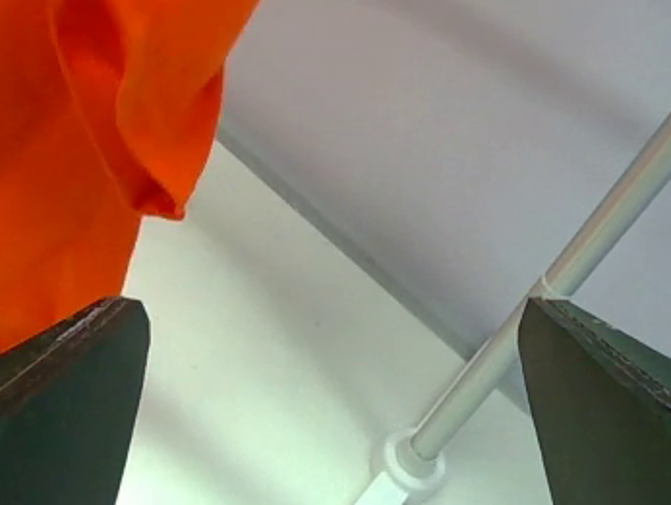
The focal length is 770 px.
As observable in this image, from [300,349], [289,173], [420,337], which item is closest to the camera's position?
[300,349]

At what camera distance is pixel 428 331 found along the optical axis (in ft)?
2.511

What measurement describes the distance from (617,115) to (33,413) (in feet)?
1.886

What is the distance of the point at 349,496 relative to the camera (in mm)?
620

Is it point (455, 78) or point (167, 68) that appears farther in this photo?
point (455, 78)

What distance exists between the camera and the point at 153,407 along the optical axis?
60.0 centimetres

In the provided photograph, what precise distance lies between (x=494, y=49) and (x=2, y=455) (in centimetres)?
59.4

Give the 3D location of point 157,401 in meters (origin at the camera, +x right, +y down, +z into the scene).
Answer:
(-0.140, 0.116, 0.605)

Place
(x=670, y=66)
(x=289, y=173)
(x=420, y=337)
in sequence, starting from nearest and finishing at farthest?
(x=670, y=66), (x=420, y=337), (x=289, y=173)

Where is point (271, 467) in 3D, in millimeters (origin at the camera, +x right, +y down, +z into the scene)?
(-50, 168, 610)

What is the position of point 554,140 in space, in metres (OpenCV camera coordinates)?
(0.183, -0.094, 0.634)

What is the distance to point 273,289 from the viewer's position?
2.367 feet

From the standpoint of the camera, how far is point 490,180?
68.8 centimetres

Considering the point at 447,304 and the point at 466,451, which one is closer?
the point at 466,451

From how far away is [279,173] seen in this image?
82.2 cm

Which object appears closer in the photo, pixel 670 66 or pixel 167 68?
pixel 167 68

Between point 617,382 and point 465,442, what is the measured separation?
2.045ft

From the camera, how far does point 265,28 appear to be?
2.459 ft

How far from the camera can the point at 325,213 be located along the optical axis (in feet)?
2.664

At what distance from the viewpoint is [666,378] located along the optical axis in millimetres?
98

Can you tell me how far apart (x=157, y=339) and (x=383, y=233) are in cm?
26.5

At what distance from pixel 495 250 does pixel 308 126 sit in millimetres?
227

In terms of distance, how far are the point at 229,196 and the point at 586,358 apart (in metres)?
0.681
